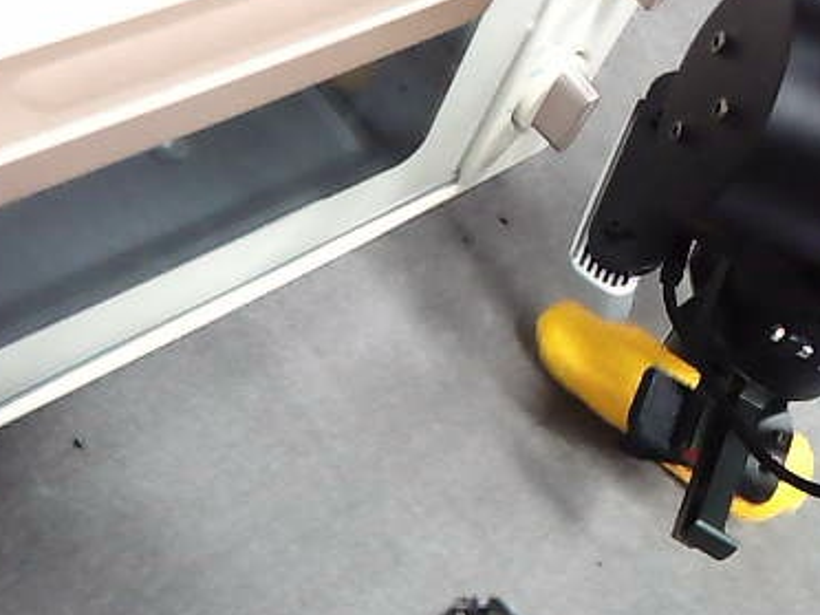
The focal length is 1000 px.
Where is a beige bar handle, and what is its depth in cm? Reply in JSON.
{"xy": [12, 126], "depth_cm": 18.0}
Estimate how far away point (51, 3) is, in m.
0.190
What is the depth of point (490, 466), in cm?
41.3
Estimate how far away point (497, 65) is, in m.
0.354
